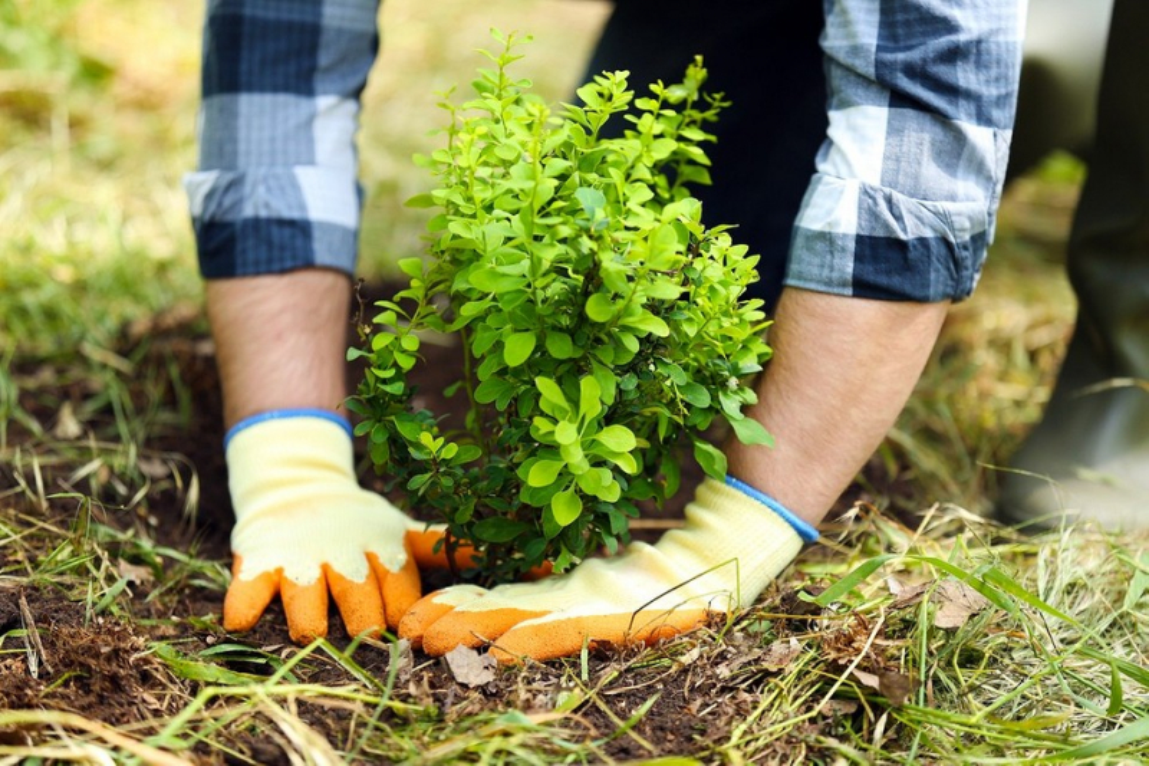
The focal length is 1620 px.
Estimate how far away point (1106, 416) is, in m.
1.17
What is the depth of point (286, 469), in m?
1.02
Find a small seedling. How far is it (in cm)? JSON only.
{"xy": [565, 318], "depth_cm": 83.5}
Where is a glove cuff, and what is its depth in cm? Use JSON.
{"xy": [287, 416], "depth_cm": 104.8}
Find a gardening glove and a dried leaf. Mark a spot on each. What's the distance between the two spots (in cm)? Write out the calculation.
Gardening glove: pixel (626, 585), depth: about 91.7 cm
Dried leaf: pixel (945, 601), depth: about 90.4 cm
Gap across the image: about 17.8 cm
Depth gap = 91.7 - 90.4 = 1.3 cm
Straight-line distance = sqrt(gap across the image^2 + depth gap^2) = sqrt(17.8^2 + 1.3^2) = 17.8 cm
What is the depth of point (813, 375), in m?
0.93
